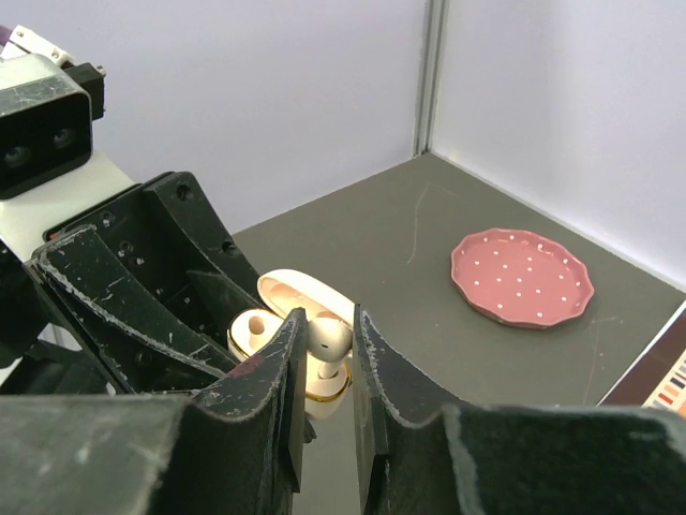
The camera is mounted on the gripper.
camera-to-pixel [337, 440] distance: 452 millimeters
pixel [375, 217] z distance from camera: 746 millimeters
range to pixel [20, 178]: 157 millimeters
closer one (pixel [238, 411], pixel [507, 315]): pixel [238, 411]
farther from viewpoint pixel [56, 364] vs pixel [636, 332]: pixel [636, 332]
